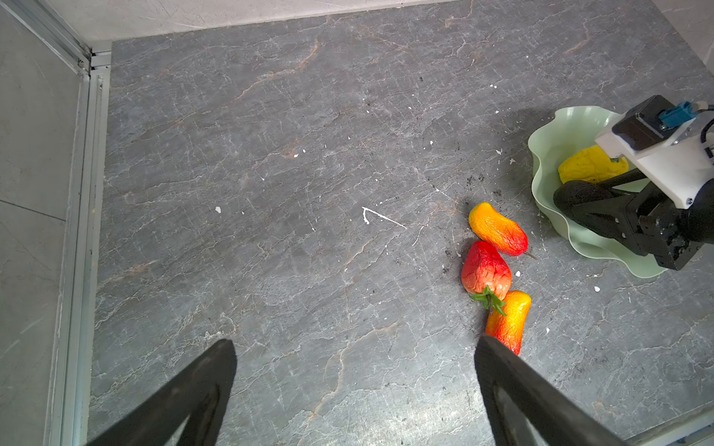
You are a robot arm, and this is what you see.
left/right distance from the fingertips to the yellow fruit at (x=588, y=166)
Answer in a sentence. Relative to the jaws, the side-to-side position of the yellow fruit at (x=588, y=166) is 325 millimeters to the right.
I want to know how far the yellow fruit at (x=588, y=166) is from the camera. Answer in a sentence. The scene depth at the yellow fruit at (x=588, y=166) is 344 millimeters.
